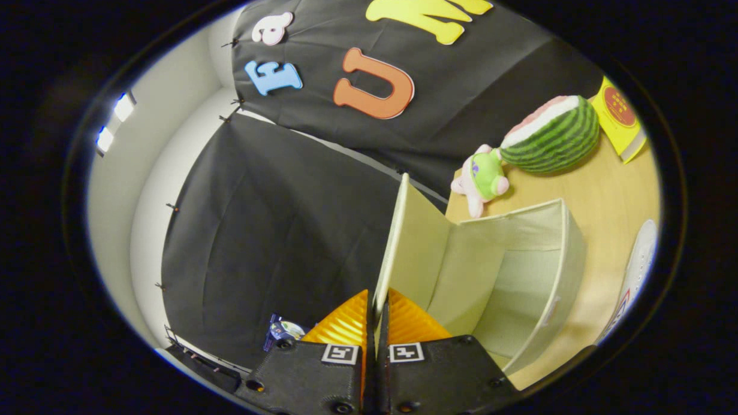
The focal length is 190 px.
does the camera sit more than 200 cm from the spot at column 311, row 309
[1] Yes
[2] No
2
Say whether the spot at column 303, row 311 is located less than 200 cm from the camera that shot this.
[1] Yes
[2] No
1
What is the depth value of the plush toy at column 484, row 177?
[1] 41.8 cm
[2] 70.4 cm
[3] 24.8 cm
1
depth of the spot at column 274, row 286
[1] 77.1 cm
[2] 39.0 cm
1
How far does the spot at column 374, row 215 lie from the point of view of this shot?
[1] 93.5 cm
[2] 132.3 cm
[3] 187.0 cm
1
Say the depth of the spot at column 428, row 150.
[1] 73.4 cm
[2] 128.4 cm
1
